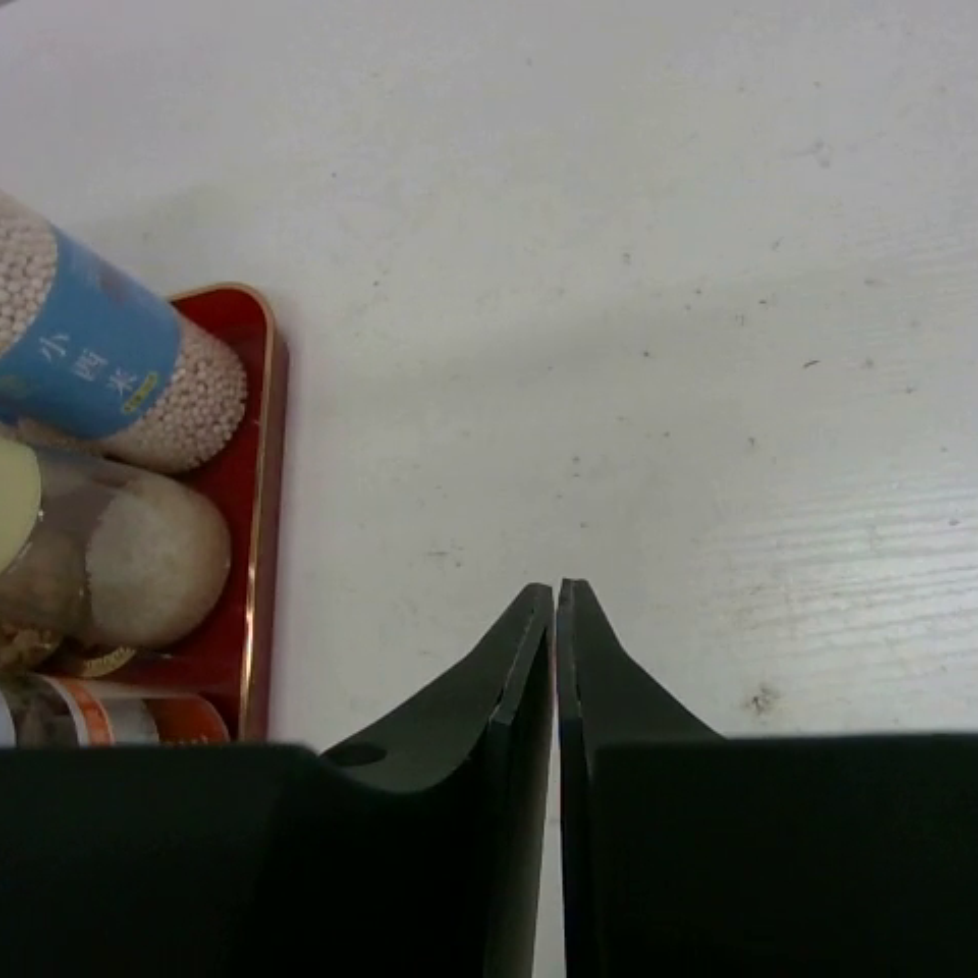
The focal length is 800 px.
[request] Do you need to move left to be aligned with the white-lidded jar at column 98, row 551? Write 1 for yes and 0 for no.
[reply] 1
[request] Camera-to-white-lidded jar at column 98, row 551 range (centimetres)?
[reply] Close to 24.9 cm.
